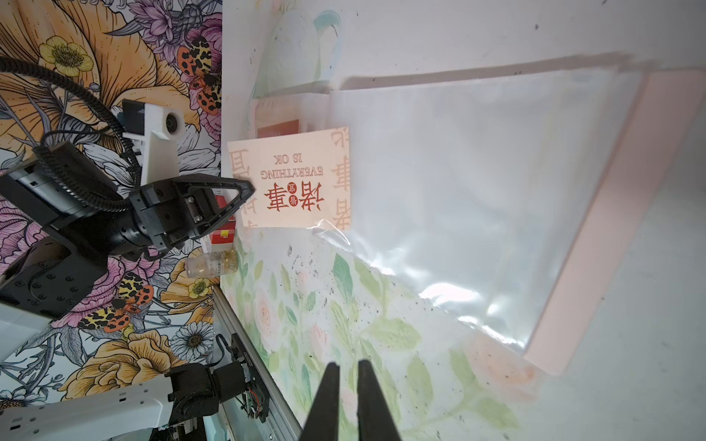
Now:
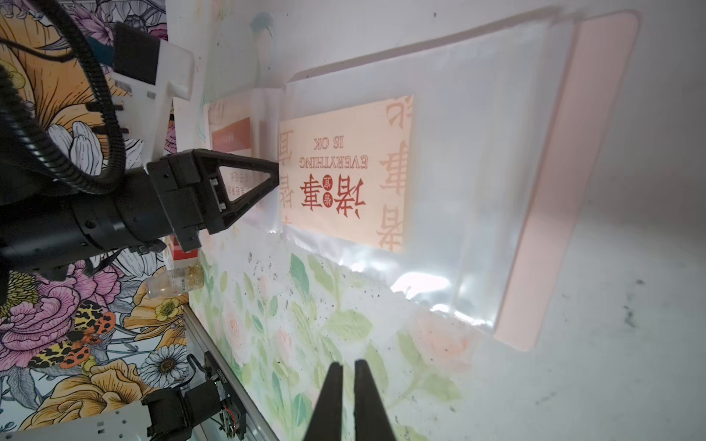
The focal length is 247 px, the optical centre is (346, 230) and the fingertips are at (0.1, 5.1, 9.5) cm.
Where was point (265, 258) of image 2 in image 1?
[306, 253]
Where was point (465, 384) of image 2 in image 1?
[525, 414]
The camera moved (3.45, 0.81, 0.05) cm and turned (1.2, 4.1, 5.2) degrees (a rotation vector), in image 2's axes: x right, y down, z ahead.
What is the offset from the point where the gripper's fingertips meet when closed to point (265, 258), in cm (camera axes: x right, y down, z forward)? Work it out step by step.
Match in image 1: (306, 253)
Lens distortion: small
Corrected for the turn = (306, 253) rotated by (-1.2, -4.1, -5.2) degrees = (290, 263)
Disparity in x = 290 - 265 = 25 px
Pixels from centre = 290 - 346 = -56 px
Depth = (focal length × move right - pixels from centre × move ahead) / disparity = (247 × 3.45 - (-56) × 0.05) / 25 = (852.15 - (-2.8)) / 25 = 854.95 / 25 = 34.2 cm
Right of the camera ≈ -11.2 cm
Down from the camera ≈ 3.6 cm
From the fingertips = (right, down, depth) - fingertips = (-11.2, 3.6, 34.2) - (0.1, 5.1, 9.5) = (-11.3, -1.5, 24.7) cm
Between the fingers? no
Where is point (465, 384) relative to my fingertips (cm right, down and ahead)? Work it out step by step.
Match in image 1: (525, 414)
Lens distortion: small
Corrected for the turn = (525, 414) rotated by (-1.2, -4.1, -5.2) degrees = (517, 397)
Disparity in x = 517 - 465 = 52 px
Pixels from centre = 517 - 346 = 171 px
Depth = (focal length × move right - pixels from centre × move ahead) / disparity = (247 × 3.45 - 171 × 0.05) / 52 = (852.15 - 8.55) / 52 = 843.6 / 52 = 16.2 cm
Right of the camera ≈ 7.8 cm
Down from the camera ≈ 9.4 cm
From the fingertips = (right, down, depth) - fingertips = (7.8, 9.4, 16.2) - (0.1, 5.1, 9.5) = (7.7, 4.3, 6.7) cm
Between the fingers? no
